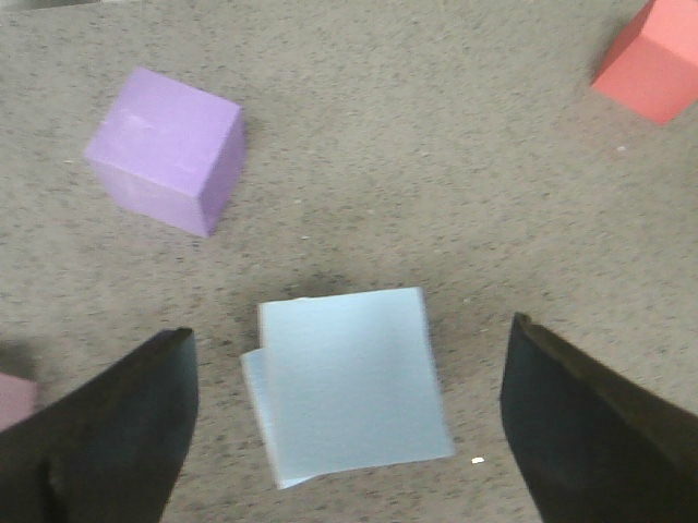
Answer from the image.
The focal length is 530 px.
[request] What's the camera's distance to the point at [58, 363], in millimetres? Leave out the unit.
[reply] 284
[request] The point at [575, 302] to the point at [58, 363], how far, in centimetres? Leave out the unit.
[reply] 31
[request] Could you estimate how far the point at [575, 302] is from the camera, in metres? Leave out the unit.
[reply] 0.35
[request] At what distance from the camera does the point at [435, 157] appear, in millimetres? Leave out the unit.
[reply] 368
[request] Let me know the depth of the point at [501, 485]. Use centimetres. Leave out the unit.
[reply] 30
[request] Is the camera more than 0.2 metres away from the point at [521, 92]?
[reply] Yep
